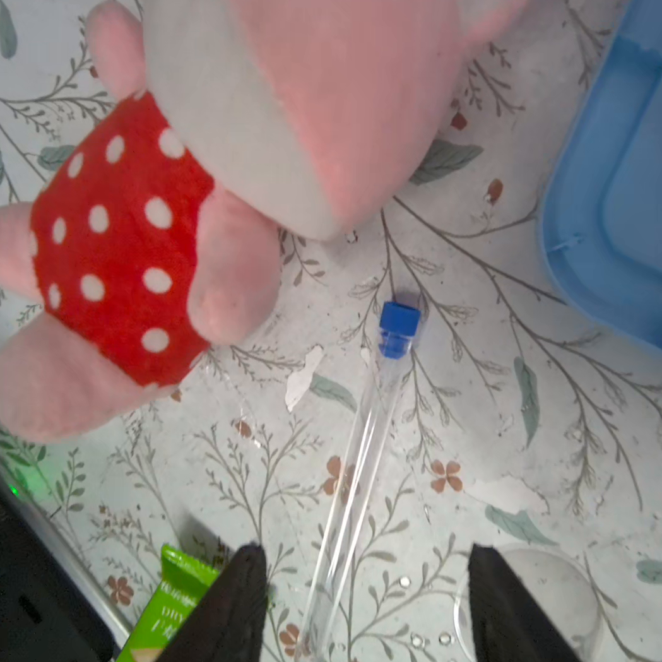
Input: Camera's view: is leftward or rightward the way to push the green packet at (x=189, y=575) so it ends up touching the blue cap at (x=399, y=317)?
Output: rightward
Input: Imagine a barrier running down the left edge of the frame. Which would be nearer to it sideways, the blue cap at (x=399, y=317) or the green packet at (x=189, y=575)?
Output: the green packet
